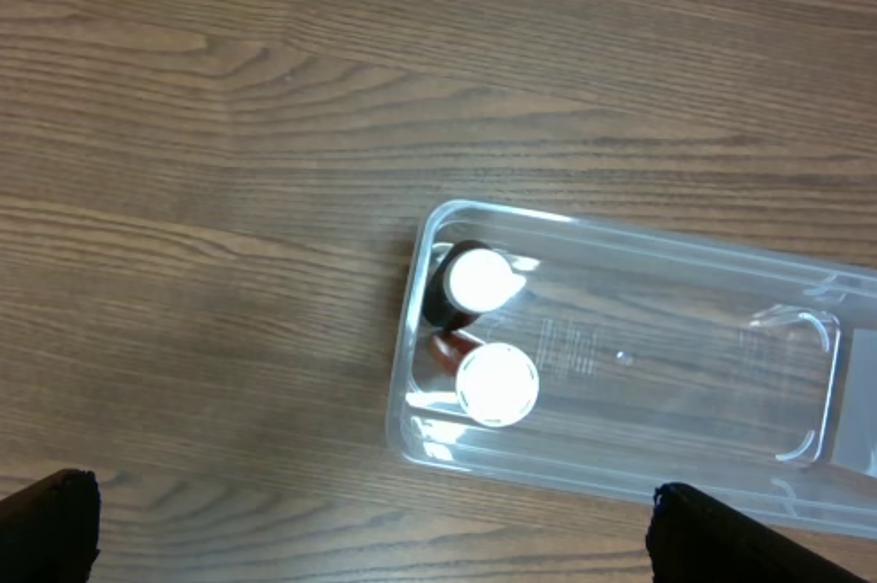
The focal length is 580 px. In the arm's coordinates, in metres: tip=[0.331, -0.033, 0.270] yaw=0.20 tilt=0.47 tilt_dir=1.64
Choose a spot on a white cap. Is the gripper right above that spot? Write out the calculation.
White cap: at (498, 381)
Going straight down, the gripper lands at: (341, 357)
Offset right in the picture ≈ 0.062 m
Offset up in the picture ≈ 0.003 m
Picture right, in the arm's axes = (cos(yaw), sin(yaw)) = (cos(0.20), sin(0.20)) = (0.980, 0.199)
Picture up, in the arm's axes = (-sin(yaw), cos(yaw)) = (-0.199, 0.980)
Move = offset right × picture right + offset up × picture up = 0.062 × (0.980, 0.199) + 0.003 × (-0.199, 0.980) = (0.060, 0.015) m
Goal = tip + move = (0.331, -0.033) + (0.060, 0.015) = (0.391, -0.018) m
Length of the move = √(0.060² + 0.015²) = 0.062 m
Lined up (within 0.02 m)? 0.062 ≥ 0.02, so no
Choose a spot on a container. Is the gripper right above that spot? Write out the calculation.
Container: at (735, 361)
Going straight down, the gripper lands at: (341, 357)
Offset right in the picture ≈ 0.267 m
Offset up in the picture ≈ -0.002 m
Picture right, in the arm's axes = (cos(yaw), sin(yaw)) = (cos(0.20), sin(0.20)) = (0.980, 0.199)
Picture up, in the arm's axes = (-sin(yaw), cos(yaw)) = (-0.199, 0.980)
Move = offset right × picture right + offset up × picture up = 0.267 × (0.980, 0.199) + (-0.002) × (-0.199, 0.980) = (0.262, 0.051) m
Goal = tip + move = (0.331, -0.033) + (0.262, 0.051) = (0.593, 0.018) m
Length of the move = √(0.262² + 0.051²) = 0.267 m
Lined up (within 0.02 m)? 0.267 ≥ 0.02, so no
